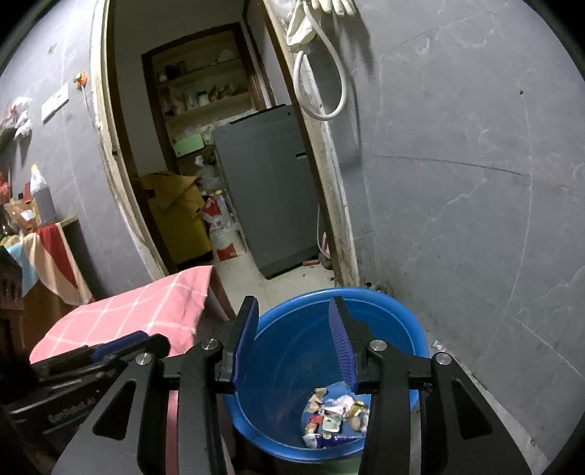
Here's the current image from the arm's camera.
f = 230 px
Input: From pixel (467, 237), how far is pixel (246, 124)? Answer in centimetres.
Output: Around 99.0 cm.
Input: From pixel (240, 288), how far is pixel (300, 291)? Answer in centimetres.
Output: Around 38.8 cm.
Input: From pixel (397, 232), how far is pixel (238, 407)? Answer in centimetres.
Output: Around 67.4 cm.
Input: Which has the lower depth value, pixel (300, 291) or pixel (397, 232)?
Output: Pixel (397, 232).
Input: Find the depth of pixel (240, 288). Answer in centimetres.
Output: Around 127.9 cm.
